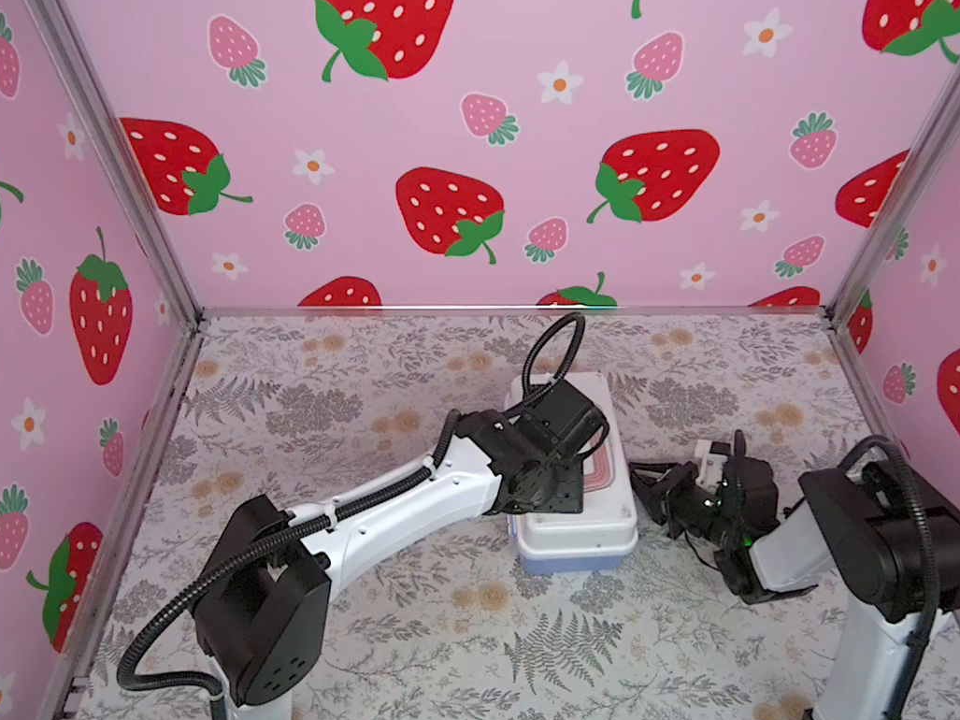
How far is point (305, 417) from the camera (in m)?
1.10
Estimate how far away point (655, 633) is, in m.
0.88
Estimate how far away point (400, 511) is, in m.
0.53
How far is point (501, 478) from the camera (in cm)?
58.3
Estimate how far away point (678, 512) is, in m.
0.90
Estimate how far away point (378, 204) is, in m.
1.11
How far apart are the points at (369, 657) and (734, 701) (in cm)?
44.9
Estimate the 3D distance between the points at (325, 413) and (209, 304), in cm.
36.3
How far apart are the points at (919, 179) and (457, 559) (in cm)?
89.3
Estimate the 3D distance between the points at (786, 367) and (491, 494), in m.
0.78
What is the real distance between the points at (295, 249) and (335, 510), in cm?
77.6
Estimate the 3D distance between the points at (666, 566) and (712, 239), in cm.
56.6
